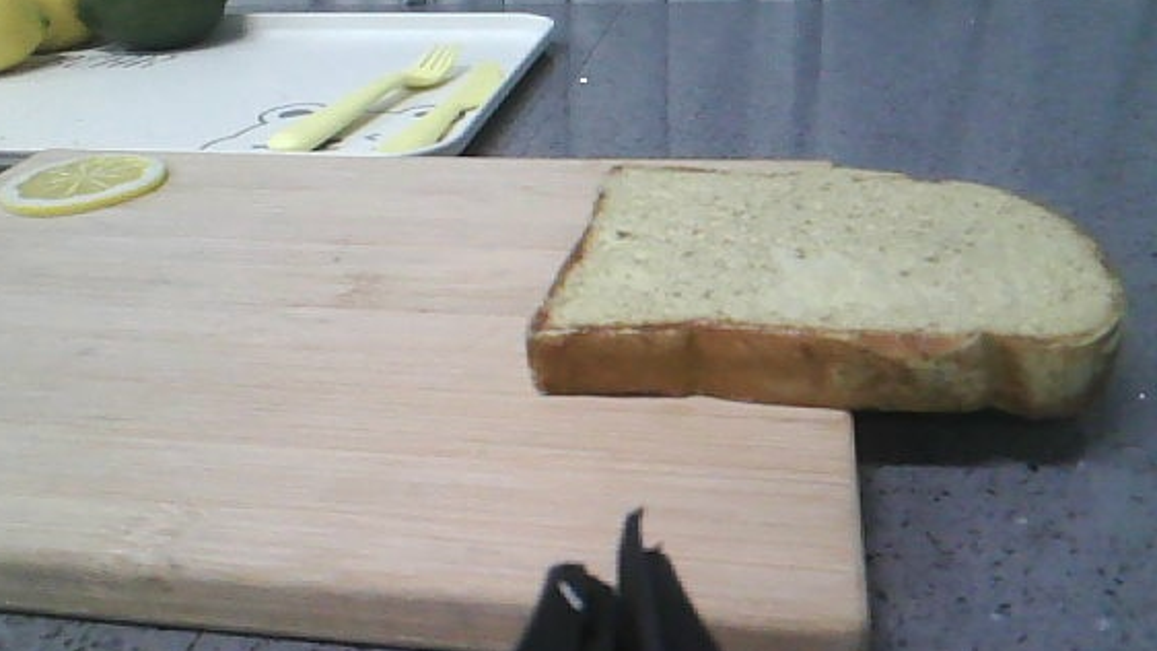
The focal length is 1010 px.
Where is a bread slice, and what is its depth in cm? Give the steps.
Pixel: (812, 285)
Edges: (560, 271), (1125, 301)
Size in the image = √((1125 − 560)² + (301 − 271)²) = 566 px
Physical size ≈ 14.0 cm
Distance from the camera = focal length × physical size ÷ size in the image = 1010 × 14.0 ÷ 566 = 25.0 cm
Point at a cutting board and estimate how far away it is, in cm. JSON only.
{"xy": [239, 402], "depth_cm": 25.4}
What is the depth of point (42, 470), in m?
0.234
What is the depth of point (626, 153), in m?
0.453
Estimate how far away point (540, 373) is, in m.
0.248
